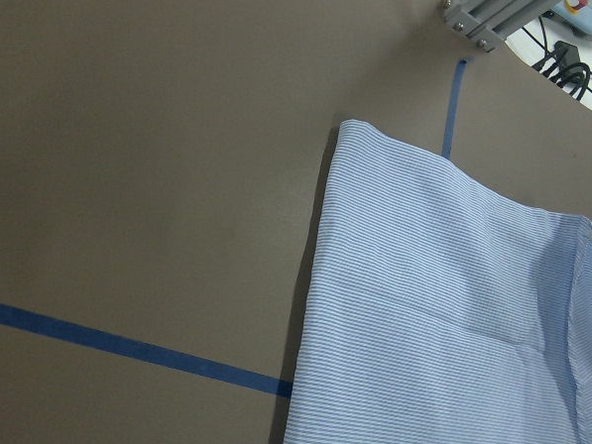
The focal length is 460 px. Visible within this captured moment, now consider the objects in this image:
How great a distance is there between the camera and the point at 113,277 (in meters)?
0.273

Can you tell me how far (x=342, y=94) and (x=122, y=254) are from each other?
219 millimetres

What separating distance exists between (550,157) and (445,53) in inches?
6.60

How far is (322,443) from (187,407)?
91mm

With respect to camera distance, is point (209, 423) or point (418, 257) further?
point (418, 257)

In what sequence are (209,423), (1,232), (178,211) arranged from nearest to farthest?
(1,232), (209,423), (178,211)

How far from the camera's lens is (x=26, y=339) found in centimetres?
24.6

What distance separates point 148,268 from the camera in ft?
0.928

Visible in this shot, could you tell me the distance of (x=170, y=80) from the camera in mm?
318

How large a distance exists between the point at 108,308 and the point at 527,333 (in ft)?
1.135

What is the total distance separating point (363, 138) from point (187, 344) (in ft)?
0.669

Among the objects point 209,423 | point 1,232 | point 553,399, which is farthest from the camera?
point 553,399

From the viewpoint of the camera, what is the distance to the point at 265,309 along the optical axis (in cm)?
31.3

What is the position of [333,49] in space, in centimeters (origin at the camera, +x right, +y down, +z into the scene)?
(3.2, -14.7, 39.3)

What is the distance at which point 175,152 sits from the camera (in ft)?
1.010

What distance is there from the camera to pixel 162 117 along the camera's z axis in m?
0.310

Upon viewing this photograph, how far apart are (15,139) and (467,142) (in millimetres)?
373

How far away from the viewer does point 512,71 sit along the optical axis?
1.651 ft

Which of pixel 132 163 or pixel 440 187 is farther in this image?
pixel 440 187

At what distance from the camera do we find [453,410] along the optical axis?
13.93 inches

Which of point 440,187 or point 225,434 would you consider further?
point 440,187

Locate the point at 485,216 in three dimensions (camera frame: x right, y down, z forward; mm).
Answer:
(170, -5, 412)

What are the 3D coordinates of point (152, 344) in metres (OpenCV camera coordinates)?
(-0.085, 0.073, 0.274)
